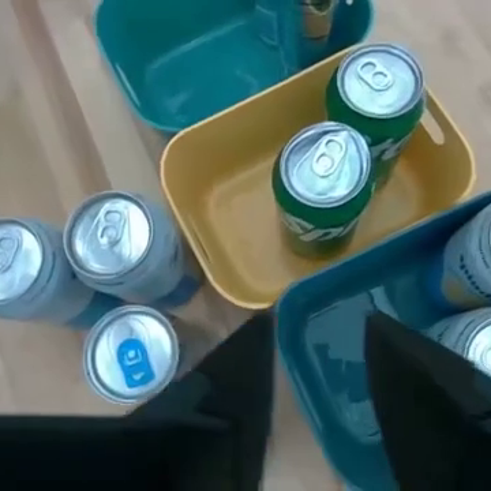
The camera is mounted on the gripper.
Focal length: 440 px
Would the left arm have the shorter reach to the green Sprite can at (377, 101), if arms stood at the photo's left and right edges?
No
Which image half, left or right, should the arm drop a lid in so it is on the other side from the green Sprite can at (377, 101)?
Left
